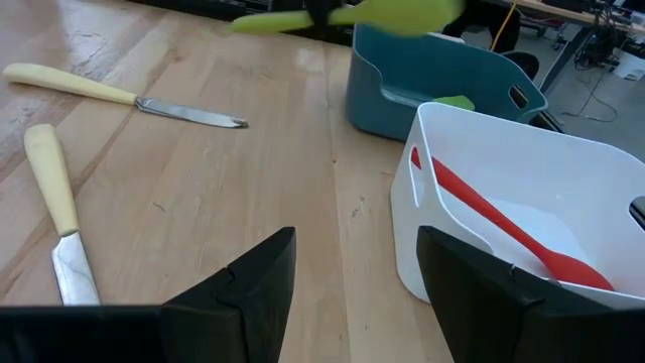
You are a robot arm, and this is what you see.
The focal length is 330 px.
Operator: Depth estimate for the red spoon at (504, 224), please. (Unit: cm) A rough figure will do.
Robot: 27
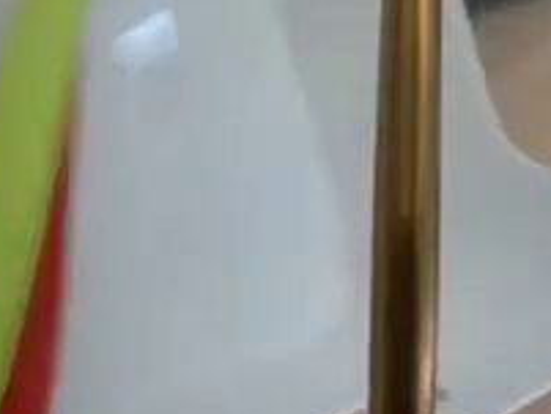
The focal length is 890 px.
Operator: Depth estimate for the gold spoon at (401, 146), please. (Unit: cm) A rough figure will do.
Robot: 10
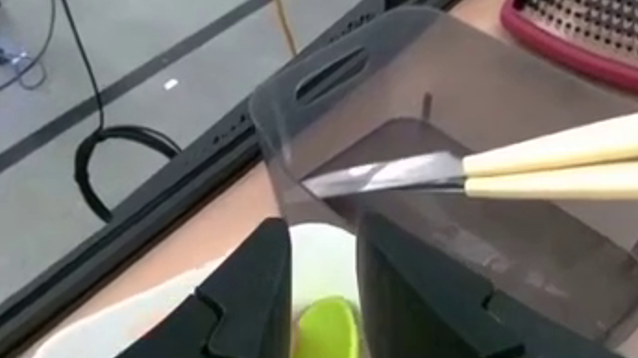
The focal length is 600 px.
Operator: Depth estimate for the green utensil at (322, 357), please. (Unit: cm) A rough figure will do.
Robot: 25
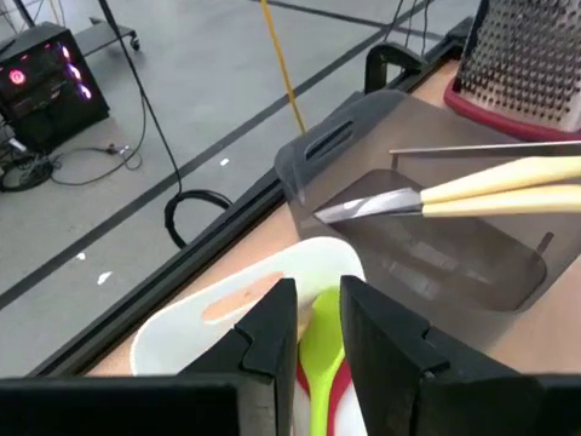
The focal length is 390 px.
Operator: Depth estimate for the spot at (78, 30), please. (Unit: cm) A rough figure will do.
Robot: 297
